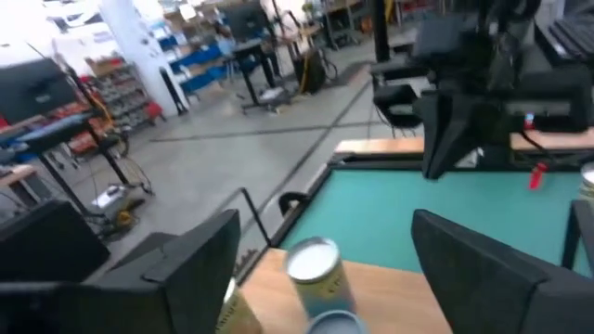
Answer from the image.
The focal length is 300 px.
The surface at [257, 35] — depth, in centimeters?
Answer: 423 centimeters
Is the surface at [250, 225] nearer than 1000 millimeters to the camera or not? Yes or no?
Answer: no
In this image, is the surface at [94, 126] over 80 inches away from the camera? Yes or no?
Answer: yes
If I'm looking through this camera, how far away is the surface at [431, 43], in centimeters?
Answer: 26 centimeters
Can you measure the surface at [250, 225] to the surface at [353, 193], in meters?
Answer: 1.73 meters
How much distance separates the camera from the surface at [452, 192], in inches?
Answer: 23 inches
